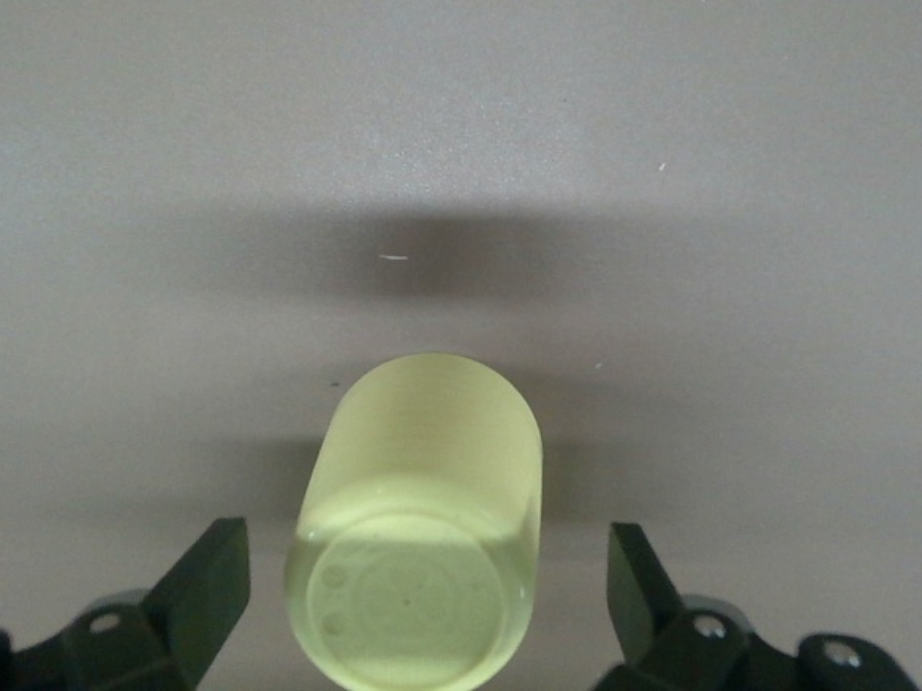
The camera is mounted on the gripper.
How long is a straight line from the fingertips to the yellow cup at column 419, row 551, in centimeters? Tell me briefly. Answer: My estimate: 3.5 cm.
